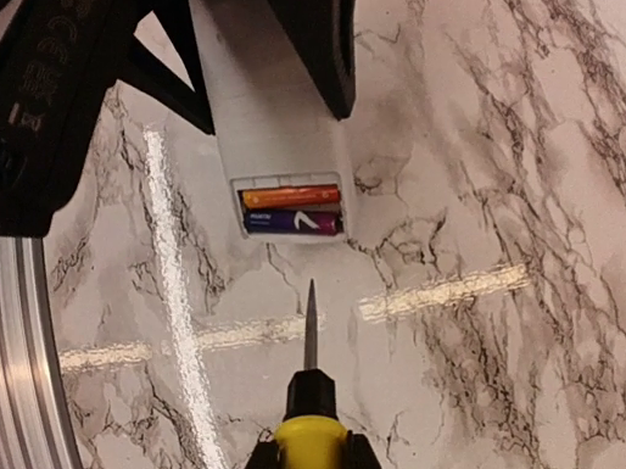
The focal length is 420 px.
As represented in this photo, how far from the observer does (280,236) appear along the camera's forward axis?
7.26 inches

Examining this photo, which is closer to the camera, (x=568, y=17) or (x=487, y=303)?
(x=487, y=303)

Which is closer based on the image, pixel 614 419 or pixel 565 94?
pixel 614 419

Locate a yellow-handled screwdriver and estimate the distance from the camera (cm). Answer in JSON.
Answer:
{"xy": [311, 461], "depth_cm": 8.1}

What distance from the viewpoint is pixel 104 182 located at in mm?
245

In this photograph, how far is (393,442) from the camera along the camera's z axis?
20.9 centimetres

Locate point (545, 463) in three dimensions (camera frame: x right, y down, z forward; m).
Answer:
(0.140, 0.135, 0.199)

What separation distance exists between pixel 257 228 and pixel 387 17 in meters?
0.172

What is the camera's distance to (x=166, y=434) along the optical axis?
217 mm

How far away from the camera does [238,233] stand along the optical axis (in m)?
0.234

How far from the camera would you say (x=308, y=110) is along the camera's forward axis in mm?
152

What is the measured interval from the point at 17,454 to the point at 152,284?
173 millimetres

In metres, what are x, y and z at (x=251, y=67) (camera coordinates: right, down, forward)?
(-0.023, -0.062, 0.148)

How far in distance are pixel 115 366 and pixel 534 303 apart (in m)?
0.249

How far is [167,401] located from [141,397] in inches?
0.67

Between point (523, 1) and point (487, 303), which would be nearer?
point (487, 303)

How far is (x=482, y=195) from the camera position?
22.8 cm

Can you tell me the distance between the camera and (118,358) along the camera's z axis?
0.742 feet
